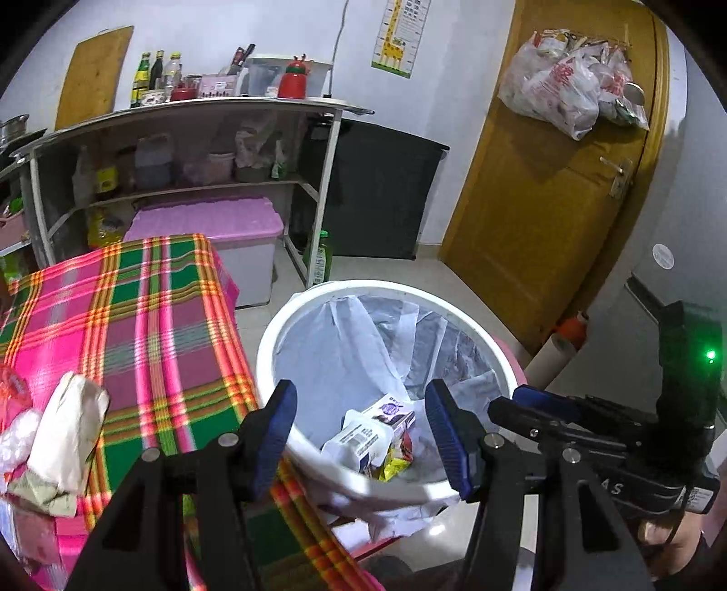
(1) please estimate depth for the purple-printed carton at pixel (393, 409)
Solution: approx. 332 mm
(2) I want the one farther from the camera, the white bin at pixel (291, 318) or pixel (429, 359).
Solution: pixel (429, 359)
(3) I'd like the distance from the camera to the yellow door at pixel (568, 182).
Solution: approx. 820 mm
(4) Depth of pixel (449, 446) from the viewer?
Solution: approx. 82 mm
(5) What is the depth value of the white yogurt cup at pixel (359, 439)?
Solution: approx. 270 mm
(6) Pick the farther one: pixel (293, 225) or pixel (145, 222).
Solution: pixel (293, 225)
(7) From this vantage point, how far off is pixel (533, 405)?
Solution: approx. 174 mm
